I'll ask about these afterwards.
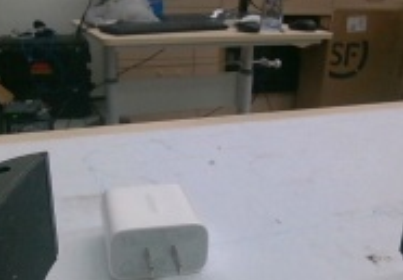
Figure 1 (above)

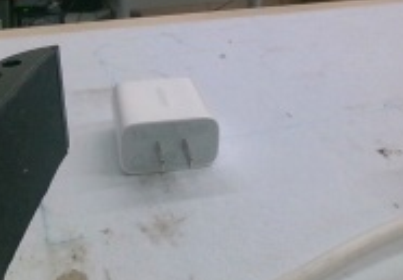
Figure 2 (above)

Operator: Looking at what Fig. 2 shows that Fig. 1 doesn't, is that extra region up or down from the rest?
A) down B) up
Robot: A)
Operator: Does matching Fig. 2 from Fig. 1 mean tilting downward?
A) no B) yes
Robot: B)
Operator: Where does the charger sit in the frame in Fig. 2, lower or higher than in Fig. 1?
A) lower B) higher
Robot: B)
